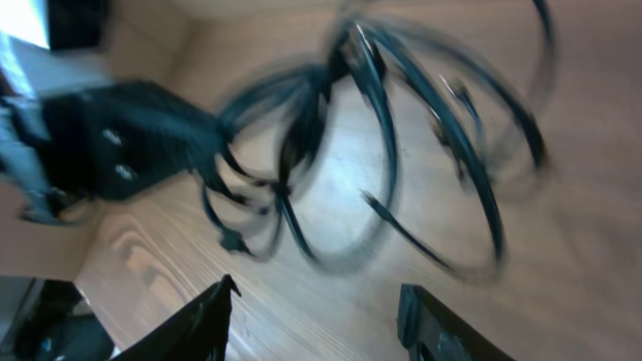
In the real scene, the spot at pixel (153,171) and the spot at pixel (13,37) are separated by 9cm, point to point.
Measured from the camera, the spot at pixel (611,274) is 31cm away.
Along the camera's viewing axis, the spot at pixel (330,142) is 54cm out.
The spot at pixel (611,274) lies at a distance from the spot at pixel (245,23) of about 79cm.
In the depth comparison of the spot at pixel (245,23) and the spot at pixel (442,64), the closer one is the spot at pixel (442,64).
The estimated depth of the spot at pixel (444,186) from the camera is 42cm.
